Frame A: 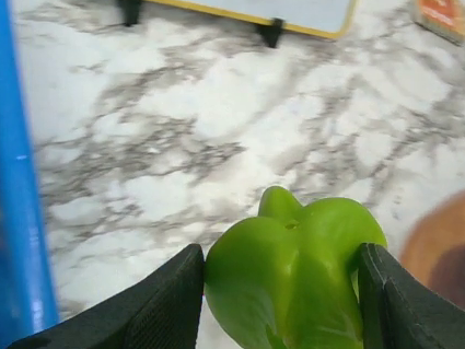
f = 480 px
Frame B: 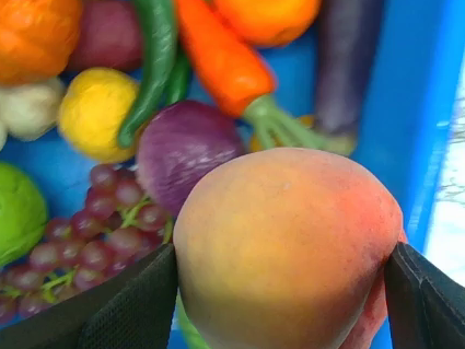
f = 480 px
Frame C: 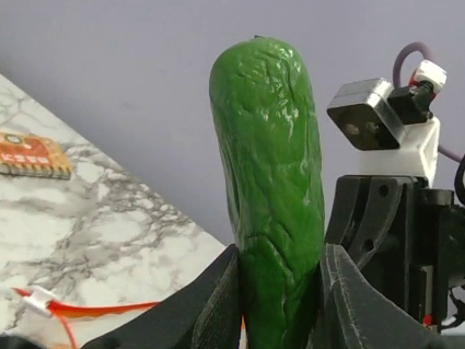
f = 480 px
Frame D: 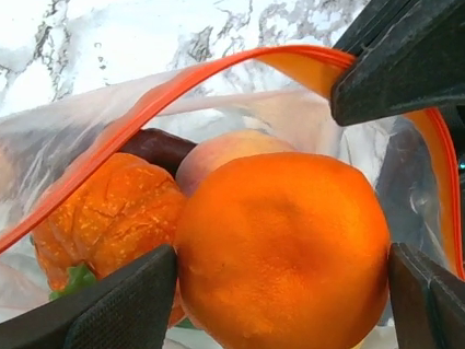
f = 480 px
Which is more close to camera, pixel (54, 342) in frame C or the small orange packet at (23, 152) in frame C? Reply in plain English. Pixel (54, 342) in frame C is nearer.
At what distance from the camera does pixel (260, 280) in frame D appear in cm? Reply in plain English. Looks like 13.3 cm.
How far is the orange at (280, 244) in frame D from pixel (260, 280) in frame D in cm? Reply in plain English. Approximately 1.2 cm.
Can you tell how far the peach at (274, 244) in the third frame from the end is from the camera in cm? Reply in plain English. 11.9 cm from the camera.
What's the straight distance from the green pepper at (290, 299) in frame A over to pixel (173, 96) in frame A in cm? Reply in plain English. They're about 36.3 cm apart.
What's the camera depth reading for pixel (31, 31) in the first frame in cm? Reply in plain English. Roughly 42.8 cm from the viewpoint.
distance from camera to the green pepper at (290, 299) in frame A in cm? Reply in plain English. Looks like 12.3 cm.
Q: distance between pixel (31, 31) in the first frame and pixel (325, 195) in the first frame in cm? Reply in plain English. roughly 31.0 cm
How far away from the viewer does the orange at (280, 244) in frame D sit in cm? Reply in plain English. Looks like 13.2 cm.
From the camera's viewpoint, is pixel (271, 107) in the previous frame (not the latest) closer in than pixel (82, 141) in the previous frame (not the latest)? yes
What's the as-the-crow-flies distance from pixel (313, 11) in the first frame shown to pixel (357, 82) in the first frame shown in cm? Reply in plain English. Best guess: 10.8 cm.
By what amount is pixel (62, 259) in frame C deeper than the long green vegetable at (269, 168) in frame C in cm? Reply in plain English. The gap is 46.9 cm.
